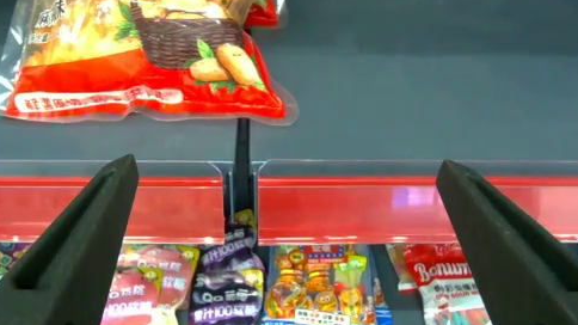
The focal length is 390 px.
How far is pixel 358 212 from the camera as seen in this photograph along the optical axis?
0.224 meters

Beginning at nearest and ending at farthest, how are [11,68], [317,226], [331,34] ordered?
[317,226], [11,68], [331,34]

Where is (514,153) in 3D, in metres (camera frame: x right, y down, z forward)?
(0.135, -0.005, 0.243)

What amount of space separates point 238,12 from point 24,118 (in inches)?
6.23

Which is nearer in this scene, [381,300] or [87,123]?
[87,123]

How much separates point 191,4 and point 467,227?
0.198m

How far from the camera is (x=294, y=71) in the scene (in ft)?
0.975

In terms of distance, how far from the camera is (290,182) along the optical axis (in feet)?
0.708

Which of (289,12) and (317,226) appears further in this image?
(289,12)

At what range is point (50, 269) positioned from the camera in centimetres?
7.5

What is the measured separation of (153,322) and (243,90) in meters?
0.421

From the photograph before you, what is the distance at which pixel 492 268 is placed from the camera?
0.099m

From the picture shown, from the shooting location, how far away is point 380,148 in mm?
238

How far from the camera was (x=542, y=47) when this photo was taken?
0.340 metres

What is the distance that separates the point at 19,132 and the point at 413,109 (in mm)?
260

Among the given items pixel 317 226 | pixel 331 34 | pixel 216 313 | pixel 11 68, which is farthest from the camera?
pixel 216 313

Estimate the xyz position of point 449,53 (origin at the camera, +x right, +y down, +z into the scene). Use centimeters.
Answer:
(12.8, -8.7, 32.7)

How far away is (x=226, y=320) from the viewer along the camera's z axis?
53.4 cm

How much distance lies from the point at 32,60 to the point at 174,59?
108 mm

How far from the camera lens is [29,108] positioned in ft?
0.809

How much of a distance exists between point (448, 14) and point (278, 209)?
27.0cm

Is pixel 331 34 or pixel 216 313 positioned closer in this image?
pixel 331 34

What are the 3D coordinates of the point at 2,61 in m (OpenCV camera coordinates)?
(-0.219, -0.078, 0.284)
